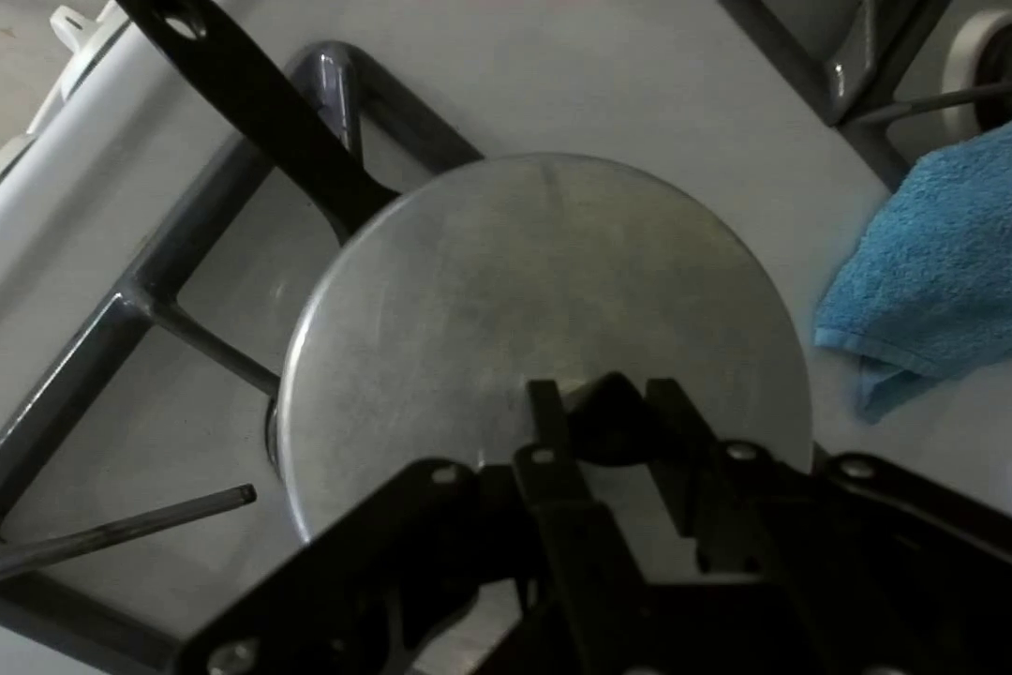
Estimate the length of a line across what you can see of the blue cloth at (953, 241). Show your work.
Actual span ≈ 12.8 cm
Edge pixels: (919, 159), (1003, 360)
Span in pixels = sqrt((1003 - 919)^2 + (360 - 159)^2) = 218 px
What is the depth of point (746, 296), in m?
0.20
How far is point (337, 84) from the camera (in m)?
0.27
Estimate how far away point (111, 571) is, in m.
0.29
